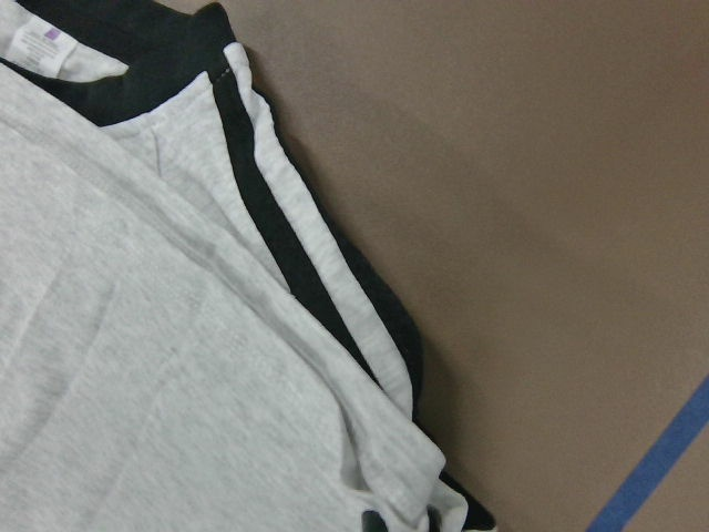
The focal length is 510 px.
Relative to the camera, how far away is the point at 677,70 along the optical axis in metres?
0.189

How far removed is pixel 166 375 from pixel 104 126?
0.108 m

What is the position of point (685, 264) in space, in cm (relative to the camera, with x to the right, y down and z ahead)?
(12.0, 0.0, 18.7)

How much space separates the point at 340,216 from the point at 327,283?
0.027 meters

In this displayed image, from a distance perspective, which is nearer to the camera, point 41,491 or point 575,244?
point 575,244

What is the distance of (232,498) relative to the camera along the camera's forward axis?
0.659ft

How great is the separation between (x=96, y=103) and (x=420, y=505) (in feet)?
0.670

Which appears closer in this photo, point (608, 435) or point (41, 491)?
point (608, 435)

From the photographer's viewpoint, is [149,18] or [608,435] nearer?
[608,435]

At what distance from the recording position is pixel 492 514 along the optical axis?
19.3 centimetres

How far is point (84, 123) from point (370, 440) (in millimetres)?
175

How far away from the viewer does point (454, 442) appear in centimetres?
19.6

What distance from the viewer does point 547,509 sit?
0.626 feet

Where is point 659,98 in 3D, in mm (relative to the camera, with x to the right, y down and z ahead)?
(113, -62, 189)

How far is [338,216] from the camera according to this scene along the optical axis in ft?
0.670

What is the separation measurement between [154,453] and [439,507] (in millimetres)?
115

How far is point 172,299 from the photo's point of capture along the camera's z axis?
0.209 meters

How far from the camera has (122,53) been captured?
217mm

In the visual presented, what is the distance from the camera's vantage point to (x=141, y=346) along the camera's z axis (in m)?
0.212

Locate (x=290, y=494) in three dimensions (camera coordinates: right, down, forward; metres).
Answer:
(-0.024, 0.087, 0.192)

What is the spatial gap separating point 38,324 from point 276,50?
0.504 ft
